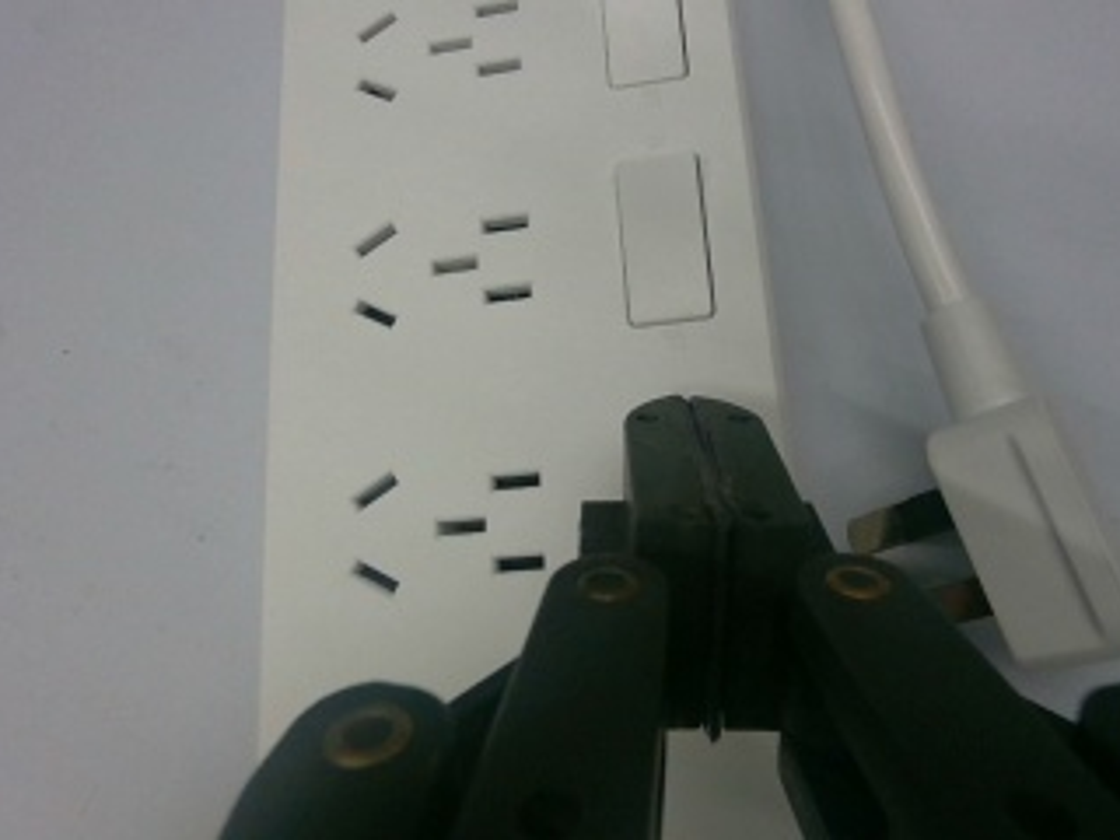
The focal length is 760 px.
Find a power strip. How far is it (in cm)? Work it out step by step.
Location: (519, 260)
Edge pixels: (274, 374), (775, 374)
Span in the image = 775 − 274 = 501 px
Physical span ≈ 8.4 cm
Distance from the camera = focal length × physical span / span in the image = 760 × 8.4 / 501 = 12.7 cm
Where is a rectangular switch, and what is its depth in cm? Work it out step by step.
Location: (659, 183)
Edge pixels: (624, 243), (704, 235)
Span in the image = √((704 − 624)² + (243 − 235)²) = 80 px
Physical span ≈ 1.3 cm
Distance from the camera = focal length × physical span / span in the image = 760 × 1.3 / 80 = 12.3 cm
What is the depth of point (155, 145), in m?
0.18
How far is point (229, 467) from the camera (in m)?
0.15
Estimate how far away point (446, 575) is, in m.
0.12
